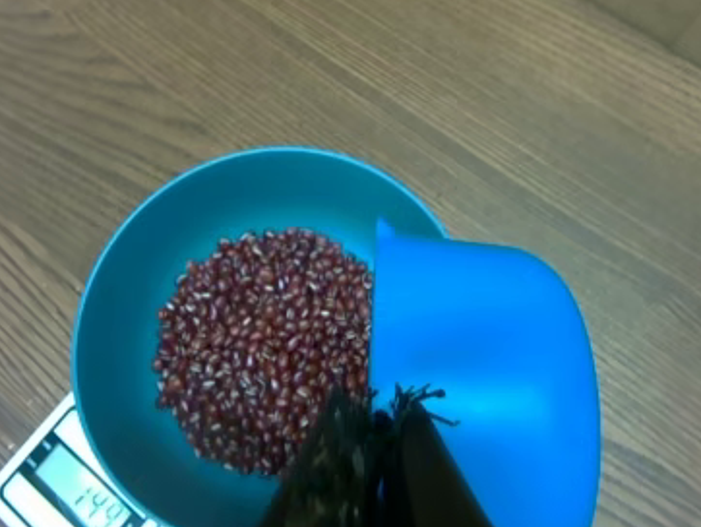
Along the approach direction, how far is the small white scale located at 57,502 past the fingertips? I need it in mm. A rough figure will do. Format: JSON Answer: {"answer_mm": 145}
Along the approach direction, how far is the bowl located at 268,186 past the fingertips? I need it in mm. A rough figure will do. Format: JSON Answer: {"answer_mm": 213}
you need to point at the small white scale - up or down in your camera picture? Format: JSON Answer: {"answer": "down"}
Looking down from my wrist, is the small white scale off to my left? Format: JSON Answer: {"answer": true}
